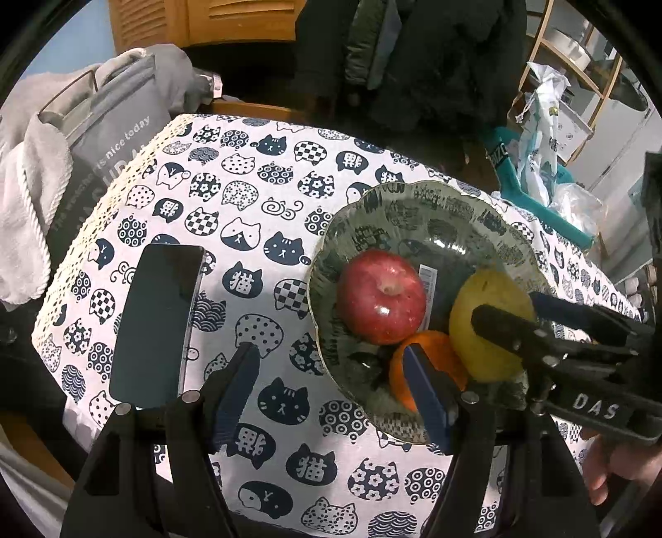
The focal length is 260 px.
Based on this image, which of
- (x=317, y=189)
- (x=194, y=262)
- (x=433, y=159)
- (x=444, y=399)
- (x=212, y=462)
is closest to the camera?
(x=444, y=399)

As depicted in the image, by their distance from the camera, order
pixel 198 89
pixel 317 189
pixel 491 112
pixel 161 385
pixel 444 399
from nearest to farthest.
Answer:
1. pixel 444 399
2. pixel 161 385
3. pixel 317 189
4. pixel 491 112
5. pixel 198 89

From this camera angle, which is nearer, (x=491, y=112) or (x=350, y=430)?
(x=350, y=430)

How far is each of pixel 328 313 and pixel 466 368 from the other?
0.12m

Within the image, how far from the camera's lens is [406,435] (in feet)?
0.47

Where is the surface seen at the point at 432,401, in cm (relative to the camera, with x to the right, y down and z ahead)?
(3.7, 4.4, 7.9)

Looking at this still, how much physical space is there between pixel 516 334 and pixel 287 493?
0.19 metres

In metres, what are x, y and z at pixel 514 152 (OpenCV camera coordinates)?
(0.438, -0.300, 0.426)

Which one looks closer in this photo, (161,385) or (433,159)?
(161,385)

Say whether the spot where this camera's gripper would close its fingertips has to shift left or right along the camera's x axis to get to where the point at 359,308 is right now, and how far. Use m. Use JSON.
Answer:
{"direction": "right", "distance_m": 0.021}

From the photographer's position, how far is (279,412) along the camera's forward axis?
0.581ft

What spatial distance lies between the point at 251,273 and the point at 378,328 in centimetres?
12.9

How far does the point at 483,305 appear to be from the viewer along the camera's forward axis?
128mm

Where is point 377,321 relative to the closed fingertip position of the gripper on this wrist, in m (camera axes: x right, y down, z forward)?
(0.033, -0.006, 0.041)

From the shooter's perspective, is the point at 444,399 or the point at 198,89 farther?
the point at 198,89

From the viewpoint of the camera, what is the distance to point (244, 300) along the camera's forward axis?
22.1cm

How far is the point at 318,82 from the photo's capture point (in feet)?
1.31

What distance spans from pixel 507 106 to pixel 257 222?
55.8 cm

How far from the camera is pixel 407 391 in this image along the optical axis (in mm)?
157

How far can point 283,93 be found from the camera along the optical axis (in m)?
0.59

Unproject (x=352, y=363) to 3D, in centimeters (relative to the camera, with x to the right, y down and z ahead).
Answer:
(2.0, 7.2, 20.8)

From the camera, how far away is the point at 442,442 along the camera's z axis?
65 millimetres

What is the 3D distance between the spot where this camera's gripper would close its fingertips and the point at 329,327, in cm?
7.3

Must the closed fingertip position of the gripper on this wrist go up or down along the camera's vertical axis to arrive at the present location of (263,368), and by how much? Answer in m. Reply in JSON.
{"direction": "down", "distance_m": 0.039}

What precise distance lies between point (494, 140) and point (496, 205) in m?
0.30

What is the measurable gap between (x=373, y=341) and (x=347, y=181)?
183 mm

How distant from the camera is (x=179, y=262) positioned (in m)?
0.21
